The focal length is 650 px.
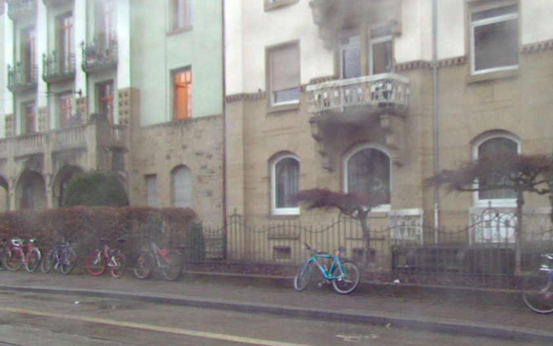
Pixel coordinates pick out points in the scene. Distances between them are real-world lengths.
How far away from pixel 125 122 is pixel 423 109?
1317 cm

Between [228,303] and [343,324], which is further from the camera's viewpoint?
[228,303]

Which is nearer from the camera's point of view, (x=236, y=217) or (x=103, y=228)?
(x=103, y=228)

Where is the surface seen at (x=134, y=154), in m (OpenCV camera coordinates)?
(-5.69, -0.72, 26.66)

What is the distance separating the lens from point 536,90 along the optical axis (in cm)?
1659

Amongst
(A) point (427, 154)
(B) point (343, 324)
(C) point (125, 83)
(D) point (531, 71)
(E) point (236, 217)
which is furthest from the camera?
(C) point (125, 83)

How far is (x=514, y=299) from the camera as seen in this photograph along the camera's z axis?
10541 mm

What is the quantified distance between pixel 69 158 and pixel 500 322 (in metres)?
20.5

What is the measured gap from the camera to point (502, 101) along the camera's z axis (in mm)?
17197

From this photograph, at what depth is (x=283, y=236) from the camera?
71.4 feet

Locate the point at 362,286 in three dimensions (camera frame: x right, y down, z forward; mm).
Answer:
(1665, 2127, 12462)

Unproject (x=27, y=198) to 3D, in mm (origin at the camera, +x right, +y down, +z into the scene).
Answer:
(-12055, 1237, 32334)

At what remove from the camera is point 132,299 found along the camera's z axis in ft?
44.3

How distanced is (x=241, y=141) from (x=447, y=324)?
14.4 metres

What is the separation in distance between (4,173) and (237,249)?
1328 centimetres

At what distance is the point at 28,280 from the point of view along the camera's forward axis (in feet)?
60.6

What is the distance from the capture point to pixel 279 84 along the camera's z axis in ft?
74.2

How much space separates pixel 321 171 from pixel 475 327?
1167 cm

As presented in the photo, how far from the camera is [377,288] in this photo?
12.3m

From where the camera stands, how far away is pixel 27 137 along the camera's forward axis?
108 feet

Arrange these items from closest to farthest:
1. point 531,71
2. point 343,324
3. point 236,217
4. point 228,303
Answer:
1. point 343,324
2. point 228,303
3. point 531,71
4. point 236,217

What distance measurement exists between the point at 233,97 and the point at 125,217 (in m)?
6.00

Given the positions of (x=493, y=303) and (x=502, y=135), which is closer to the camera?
(x=493, y=303)
